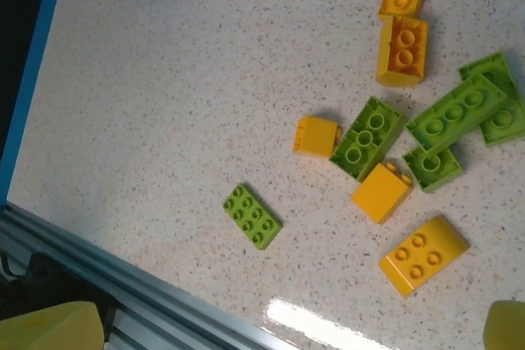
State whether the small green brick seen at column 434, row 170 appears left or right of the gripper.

right

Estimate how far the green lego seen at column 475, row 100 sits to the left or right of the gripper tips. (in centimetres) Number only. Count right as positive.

13.2

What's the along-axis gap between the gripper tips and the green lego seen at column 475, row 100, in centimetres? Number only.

20.1

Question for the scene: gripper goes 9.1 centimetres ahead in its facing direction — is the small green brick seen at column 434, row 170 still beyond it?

yep

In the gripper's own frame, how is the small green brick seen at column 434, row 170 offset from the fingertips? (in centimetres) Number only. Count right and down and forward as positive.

[10.5, 4.8, 18.7]

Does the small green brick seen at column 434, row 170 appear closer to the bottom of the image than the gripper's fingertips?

nope

